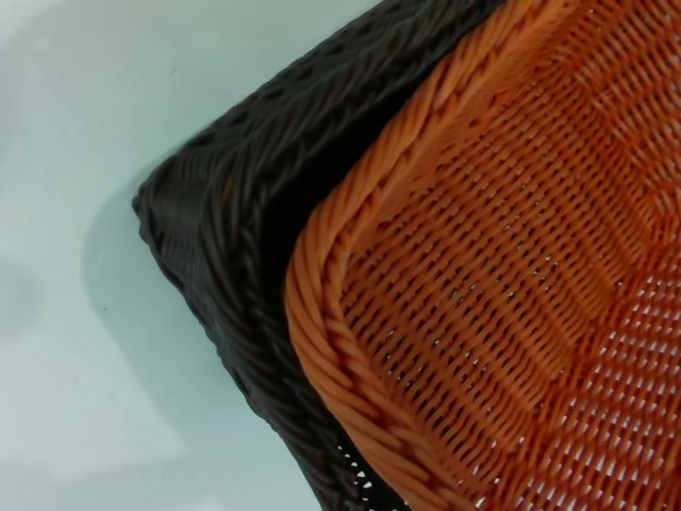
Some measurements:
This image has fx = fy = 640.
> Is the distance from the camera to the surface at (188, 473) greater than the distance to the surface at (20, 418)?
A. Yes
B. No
A
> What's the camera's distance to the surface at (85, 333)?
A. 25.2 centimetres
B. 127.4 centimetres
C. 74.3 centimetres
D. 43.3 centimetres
A
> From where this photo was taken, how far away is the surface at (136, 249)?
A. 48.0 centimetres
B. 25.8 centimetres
B
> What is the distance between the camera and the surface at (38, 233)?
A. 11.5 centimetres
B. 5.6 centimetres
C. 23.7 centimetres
C
